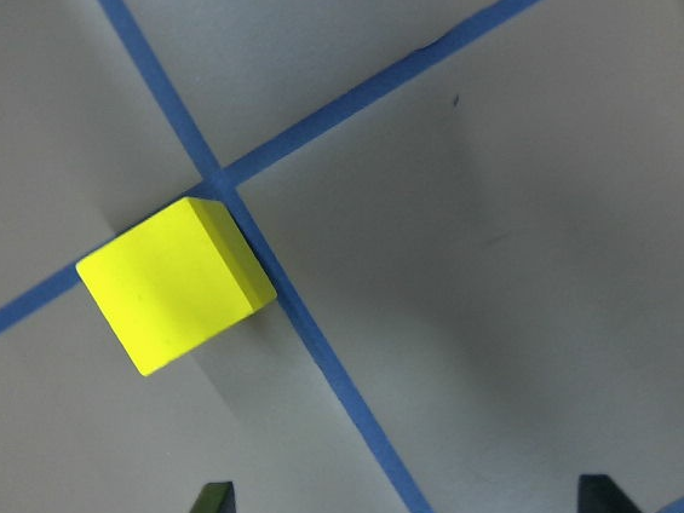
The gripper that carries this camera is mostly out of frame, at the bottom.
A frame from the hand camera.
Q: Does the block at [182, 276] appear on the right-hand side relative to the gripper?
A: Nope
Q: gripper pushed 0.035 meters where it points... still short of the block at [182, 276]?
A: Yep
